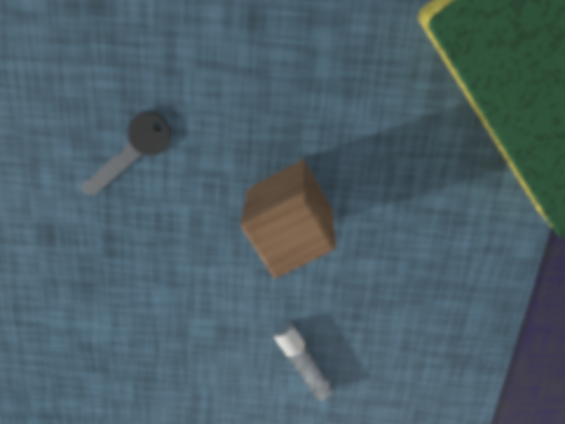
| the battery at <303, 361> depth | 31.8 cm |
| 3D distance between the block at <289, 219> and the key at <137, 146> | 7.7 cm |
| the key at <137, 146> z-depth | 28.6 cm |
| depth at the spot at pixel <48, 113> | 28.5 cm |
| the block at <289, 219> depth value | 25.4 cm |
| the spot at pixel <179, 371> depth | 33.4 cm |
| Euclidean the battery at <303, 361>–the spot at pixel <48, 113> | 16.1 cm |
